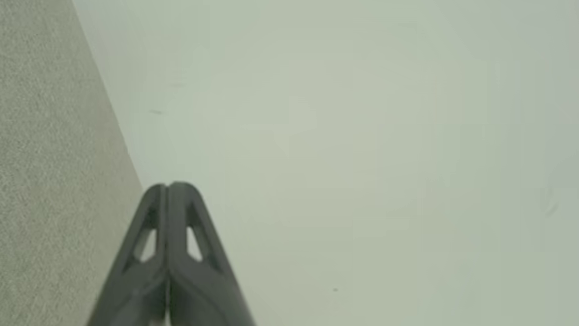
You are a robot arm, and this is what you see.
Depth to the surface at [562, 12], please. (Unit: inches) 20.5
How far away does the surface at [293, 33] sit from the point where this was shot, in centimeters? 49.7
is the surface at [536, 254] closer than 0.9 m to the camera yep
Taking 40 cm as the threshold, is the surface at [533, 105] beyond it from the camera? yep
